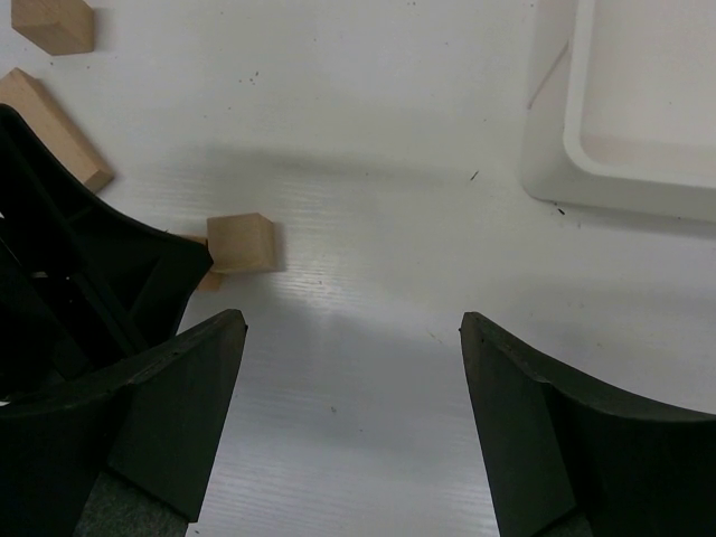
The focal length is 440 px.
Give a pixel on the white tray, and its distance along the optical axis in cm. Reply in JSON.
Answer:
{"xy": [548, 168], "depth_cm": 20.0}

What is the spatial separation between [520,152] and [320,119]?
123 millimetres

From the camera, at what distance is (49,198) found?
0.13m

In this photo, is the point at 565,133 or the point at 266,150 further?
the point at 266,150

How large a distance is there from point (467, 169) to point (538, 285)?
0.08 metres

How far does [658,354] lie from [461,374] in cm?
11.2

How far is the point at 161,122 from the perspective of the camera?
0.28 m

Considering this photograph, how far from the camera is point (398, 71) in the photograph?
10.62 inches

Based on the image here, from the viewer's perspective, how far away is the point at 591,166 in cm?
16.4

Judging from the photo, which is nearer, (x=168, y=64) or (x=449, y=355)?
(x=449, y=355)

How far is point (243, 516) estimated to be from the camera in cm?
25.3

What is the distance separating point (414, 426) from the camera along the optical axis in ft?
0.82

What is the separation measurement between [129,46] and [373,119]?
168 mm

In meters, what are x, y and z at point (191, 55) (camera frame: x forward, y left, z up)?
(0.279, 0.113, 0.135)

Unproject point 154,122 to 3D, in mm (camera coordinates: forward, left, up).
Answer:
(277, 135, 91)

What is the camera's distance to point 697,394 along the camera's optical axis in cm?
24.3

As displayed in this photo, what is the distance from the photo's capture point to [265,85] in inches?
10.80
